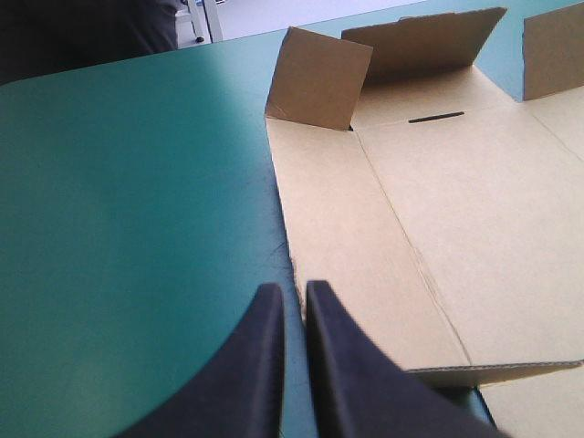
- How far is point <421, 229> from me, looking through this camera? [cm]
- 37.2 cm
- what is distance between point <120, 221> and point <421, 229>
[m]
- 0.268 m
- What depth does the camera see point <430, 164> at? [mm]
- 435 mm
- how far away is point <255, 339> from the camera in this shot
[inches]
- 3.4 in
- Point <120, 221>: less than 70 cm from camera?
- Yes
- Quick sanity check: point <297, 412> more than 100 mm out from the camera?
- Yes
